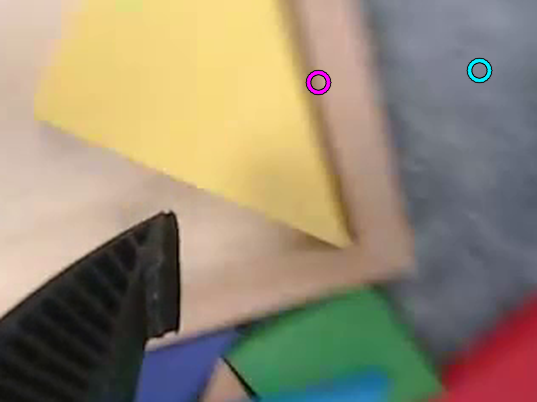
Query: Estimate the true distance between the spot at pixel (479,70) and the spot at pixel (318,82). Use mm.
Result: 35 millimeters
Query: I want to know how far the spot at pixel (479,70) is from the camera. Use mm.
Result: 156 millimeters
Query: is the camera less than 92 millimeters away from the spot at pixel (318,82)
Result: no
